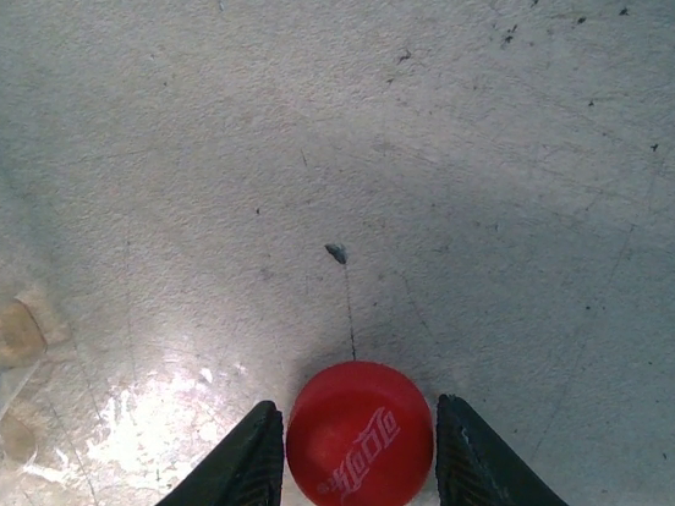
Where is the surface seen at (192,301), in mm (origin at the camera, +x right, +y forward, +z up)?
(-31, 104, -10)

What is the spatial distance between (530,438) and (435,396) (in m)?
0.02

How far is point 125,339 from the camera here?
106mm

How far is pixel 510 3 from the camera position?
94mm

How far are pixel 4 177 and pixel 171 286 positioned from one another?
0.04m

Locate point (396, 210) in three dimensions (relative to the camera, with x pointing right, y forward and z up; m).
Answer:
(0.012, 0.099, 0.009)

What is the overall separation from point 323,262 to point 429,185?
0.03 metres

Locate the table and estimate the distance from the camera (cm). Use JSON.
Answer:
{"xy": [512, 154], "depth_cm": 9.6}

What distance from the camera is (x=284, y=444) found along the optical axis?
0.313ft

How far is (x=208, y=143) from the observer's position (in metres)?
0.10

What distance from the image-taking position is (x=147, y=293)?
0.10 meters

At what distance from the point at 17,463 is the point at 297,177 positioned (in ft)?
0.30

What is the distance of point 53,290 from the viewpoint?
0.350ft

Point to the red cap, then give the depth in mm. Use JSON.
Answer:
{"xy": [360, 454], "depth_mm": 88}

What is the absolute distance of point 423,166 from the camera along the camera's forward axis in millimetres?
97

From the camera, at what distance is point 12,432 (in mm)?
110
